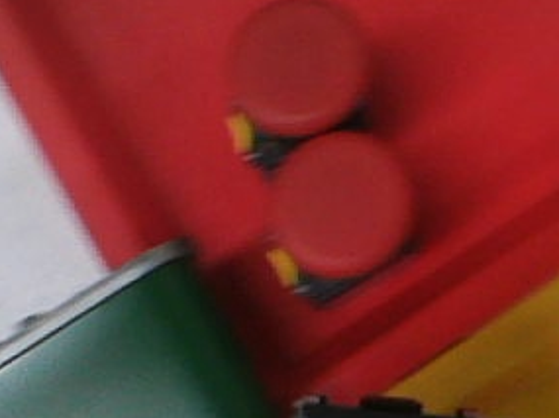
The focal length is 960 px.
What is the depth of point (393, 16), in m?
0.336
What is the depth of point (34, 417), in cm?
24.3
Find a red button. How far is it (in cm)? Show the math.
Location: (344, 205)
Edge pixels: (343, 132), (343, 277)
Size in the image = 277 - 132 = 145 px
Physical size ≈ 3.8 cm
Depth = focal length · physical size / size in the image = 960 · 3.8 / 145 = 25.2 cm
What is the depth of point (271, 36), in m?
0.256
